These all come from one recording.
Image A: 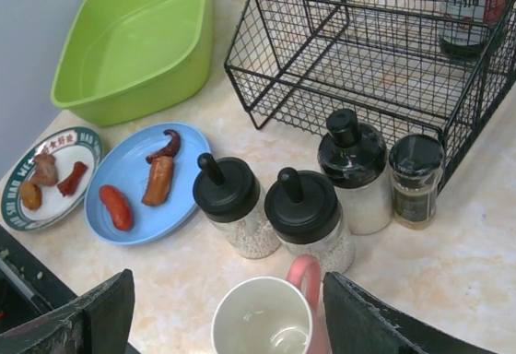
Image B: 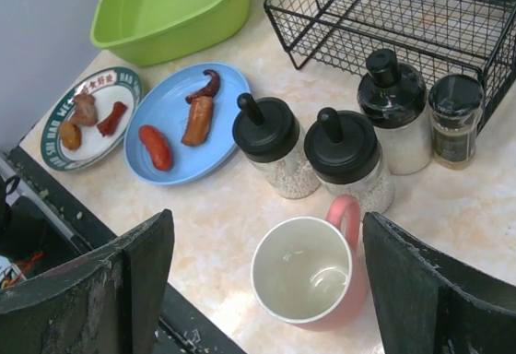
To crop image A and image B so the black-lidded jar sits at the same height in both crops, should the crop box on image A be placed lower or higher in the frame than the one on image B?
Lower.
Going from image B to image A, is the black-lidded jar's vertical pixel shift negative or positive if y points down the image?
Positive.
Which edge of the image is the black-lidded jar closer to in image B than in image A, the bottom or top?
Top.
